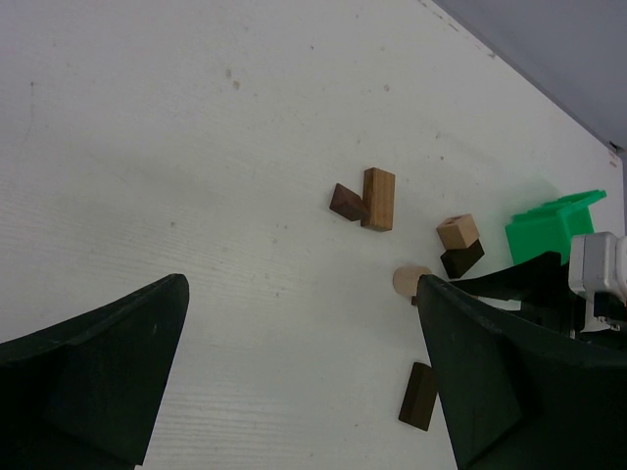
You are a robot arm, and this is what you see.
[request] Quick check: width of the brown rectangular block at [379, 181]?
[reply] 3.1 cm
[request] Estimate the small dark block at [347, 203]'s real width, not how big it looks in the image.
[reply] 2.4 cm
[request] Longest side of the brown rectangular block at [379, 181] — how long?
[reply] 6.1 cm
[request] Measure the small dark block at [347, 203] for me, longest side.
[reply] 3.7 cm
